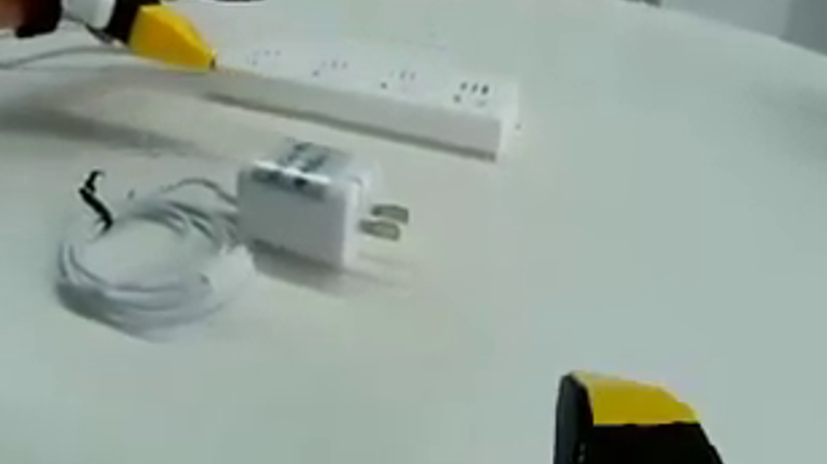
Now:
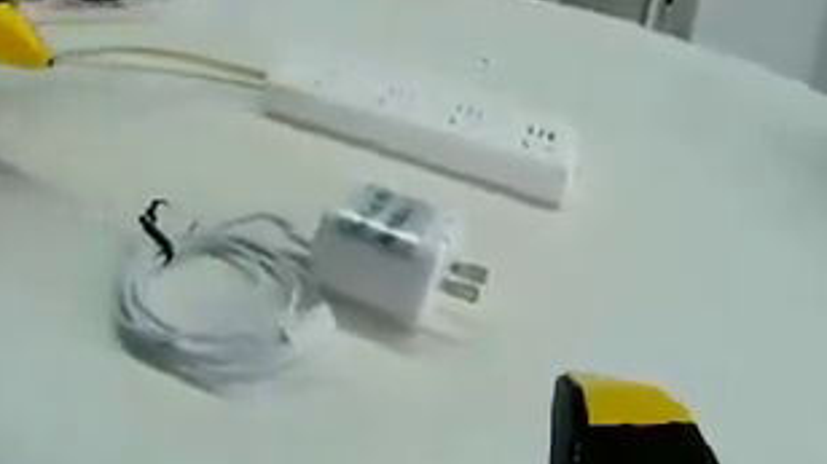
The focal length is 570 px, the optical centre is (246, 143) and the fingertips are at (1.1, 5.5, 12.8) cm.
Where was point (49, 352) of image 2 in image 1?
out of view
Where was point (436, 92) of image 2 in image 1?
[370, 60]
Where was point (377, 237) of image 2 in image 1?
[292, 183]
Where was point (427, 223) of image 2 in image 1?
[341, 168]
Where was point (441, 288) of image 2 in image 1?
[360, 228]
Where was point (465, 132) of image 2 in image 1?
[400, 95]
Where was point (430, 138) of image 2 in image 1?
[366, 103]
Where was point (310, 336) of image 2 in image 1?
[228, 277]
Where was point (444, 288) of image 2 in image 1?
[363, 228]
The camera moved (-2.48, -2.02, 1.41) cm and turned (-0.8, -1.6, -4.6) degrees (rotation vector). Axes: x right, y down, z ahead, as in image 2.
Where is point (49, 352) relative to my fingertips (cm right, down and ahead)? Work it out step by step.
In image 1: out of view, so can't triangulate
Estimated depth ≈ 17.8 cm
Right of the camera ≈ -6.8 cm
Down from the camera ≈ 7.2 cm
Offset = (right, down, depth) - fingertips = (-6.8, 7.2, 17.8) - (1.1, 5.5, 12.8) = (-7.9, 1.7, 5.0) cm
Between the fingers? no
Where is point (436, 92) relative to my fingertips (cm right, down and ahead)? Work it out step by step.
In image 1: (370, 60)
Lens distortion: too large to triangulate
Estimated depth ≈ 34.2 cm
Right of the camera ≈ 11.9 cm
Down from the camera ≈ -3.2 cm
Offset = (right, down, depth) - fingertips = (11.9, -3.2, 34.2) - (1.1, 5.5, 12.8) = (10.8, -8.7, 21.4) cm
Between the fingers? no
